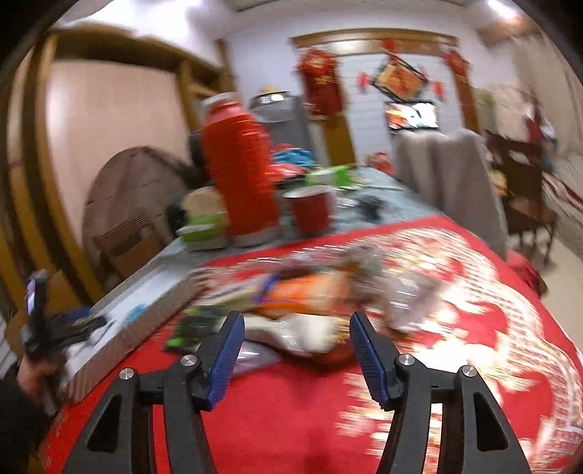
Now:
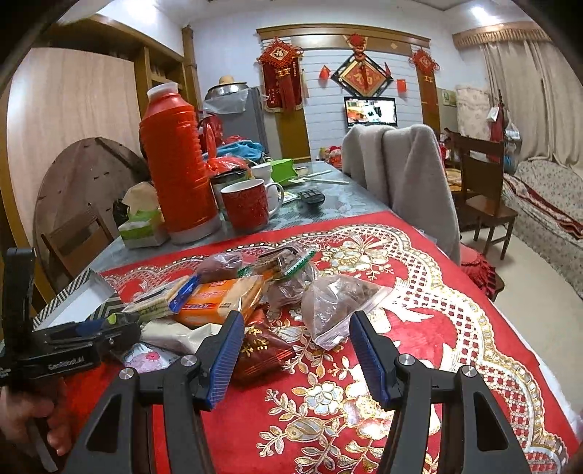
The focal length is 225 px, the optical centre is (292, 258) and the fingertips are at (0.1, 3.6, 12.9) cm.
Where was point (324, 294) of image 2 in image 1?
[398, 287]
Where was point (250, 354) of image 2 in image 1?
[336, 341]
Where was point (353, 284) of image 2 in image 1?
[421, 279]
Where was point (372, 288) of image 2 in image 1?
[437, 283]
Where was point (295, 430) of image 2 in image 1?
[372, 409]
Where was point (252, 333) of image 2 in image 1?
[337, 322]
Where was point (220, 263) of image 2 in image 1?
[300, 262]
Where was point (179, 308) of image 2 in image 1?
[261, 302]
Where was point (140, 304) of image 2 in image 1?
[217, 300]
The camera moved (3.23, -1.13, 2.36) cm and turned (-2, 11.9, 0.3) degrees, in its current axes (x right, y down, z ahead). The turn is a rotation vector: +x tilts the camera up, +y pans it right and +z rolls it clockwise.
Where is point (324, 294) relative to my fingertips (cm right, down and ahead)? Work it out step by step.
Match in image 1: (398, 287)
Lens distortion: too large to triangulate
Estimated depth ≈ 19.2 cm
Right of the camera = (x − centre x) × depth / focal length = (324 − 292) × 19.2 / 225 = 2.7 cm
Down from the camera = (y − centre y) × depth / focal length = (294 − 258) × 19.2 / 225 = 3.1 cm
Offset = (right, down, depth) − fingertips = (2.7, 3.1, 19.2) − (0.1, 3.6, 12.9) = (2.6, -0.5, 6.3) cm
Is that point where the fingertips would close? no
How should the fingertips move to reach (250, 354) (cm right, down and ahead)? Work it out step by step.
Match in image 1: (336, 341)
Lens distortion: too large to triangulate
Estimated depth ≈ 16.5 cm
Right of the camera ≈ -3.3 cm
Down from the camera ≈ 7.6 cm
Offset = (right, down, depth) − fingertips = (-3.3, 7.6, 16.5) − (0.1, 3.6, 12.9) = (-3.4, 4.0, 3.6) cm
Is that point where the fingertips would close? no
